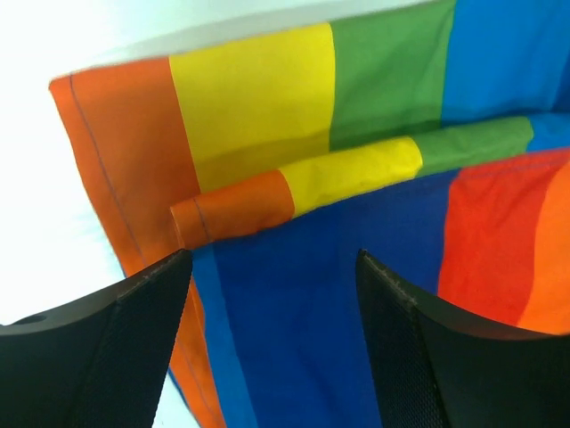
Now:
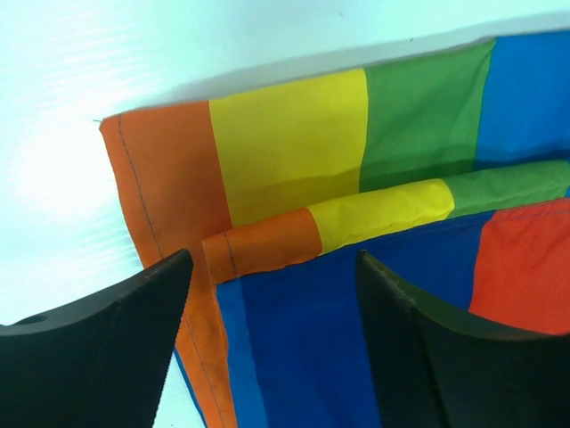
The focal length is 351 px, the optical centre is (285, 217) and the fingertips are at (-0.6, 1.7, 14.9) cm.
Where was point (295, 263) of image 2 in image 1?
[268, 226]
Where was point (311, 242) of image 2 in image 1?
[283, 205]
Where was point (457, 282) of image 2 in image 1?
[428, 239]
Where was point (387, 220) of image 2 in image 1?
[358, 180]
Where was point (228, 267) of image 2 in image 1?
[199, 233]
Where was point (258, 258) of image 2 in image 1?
[230, 222]
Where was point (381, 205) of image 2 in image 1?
[352, 164]
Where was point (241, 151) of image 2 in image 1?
[206, 111]
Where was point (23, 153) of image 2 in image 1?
out of view
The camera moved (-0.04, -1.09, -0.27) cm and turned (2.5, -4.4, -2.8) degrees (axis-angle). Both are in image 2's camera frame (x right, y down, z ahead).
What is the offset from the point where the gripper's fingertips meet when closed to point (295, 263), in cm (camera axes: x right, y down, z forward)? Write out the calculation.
Same point in image 1: (268, 226)
Lens distortion: small
Corrected for the turn = (268, 226) rotated by (-2.5, 4.4, 2.8) degrees = (294, 241)
Parallax in y = 241 - 263 = -22 px
Pixels from centre = 241 - 217 = 24 px
Depth = (focal length · move down - pixels from centre · move ahead) / parallax = (351 · (-1.09) - 24 · (-0.27)) / (-22) = (-382.59 - (-6.48)) / (-22) = -376.11 / (-22) = 17.1 cm
Right of the camera = (x - centre x) · depth / focal length = (295 - 285) · 17.1 / 351 = 0.5 cm
Down from the camera = (y - centre y) · depth / focal length = (263 - 217) · 17.1 / 351 = 2.2 cm
From the fingertips = (right, down, depth) - fingertips = (0.5, 2.2, 17.1) - (-0.6, 1.7, 14.9) = (1.1, 0.5, 2.2) cm
Between the fingers? no
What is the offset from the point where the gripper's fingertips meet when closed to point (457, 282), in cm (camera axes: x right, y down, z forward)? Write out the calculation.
Same point in image 1: (428, 239)
Lens distortion: small
Corrected for the turn = (428, 239) rotated by (-2.5, 4.4, 2.8) degrees = (459, 263)
Parallax in y = 263 - 282 = -19 px
Pixels from centre = 263 - 217 = 46 px
Depth = (focal length · move down - pixels from centre · move ahead) / parallax = (351 · (-1.09) - 46 · (-0.27)) / (-19) = (-382.59 - (-12.42)) / (-19) = -370.17 / (-19) = 19.5 cm
Right of the camera = (x - centre x) · depth / focal length = (457 - 285) · 19.5 / 351 = 9.6 cm
Down from the camera = (y - centre y) · depth / focal length = (282 - 217) · 19.5 / 351 = 3.6 cm
From the fingertips = (right, down, depth) - fingertips = (9.6, 3.6, 19.5) - (-0.6, 1.7, 14.9) = (10.2, 1.9, 4.6) cm
Between the fingers? no
